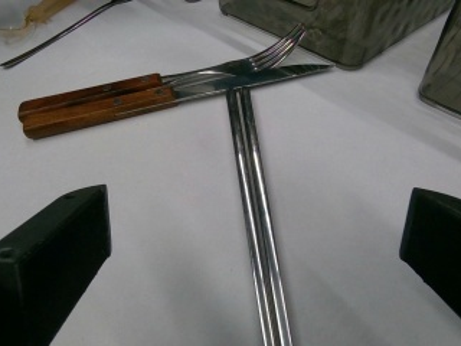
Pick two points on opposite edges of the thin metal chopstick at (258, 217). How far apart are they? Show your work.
Actual size ≈ 1.1 cm
Edges: (245, 220), (270, 216)
Apparent size = sqrt((270 - 245)^2 + (220 - 216)^2) = 25 px
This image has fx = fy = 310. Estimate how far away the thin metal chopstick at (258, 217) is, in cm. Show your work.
Distance = focal length * actual size / apparent size = 310 * 1.1 / 25 = 13.6 cm
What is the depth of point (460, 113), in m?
0.17
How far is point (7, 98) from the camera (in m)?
0.24
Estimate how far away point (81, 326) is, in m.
0.12
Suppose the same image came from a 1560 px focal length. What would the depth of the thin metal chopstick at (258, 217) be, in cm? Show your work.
Distance = focal length * actual size / apparent size = 1560 * 1.1 / 25 = 68.6 cm
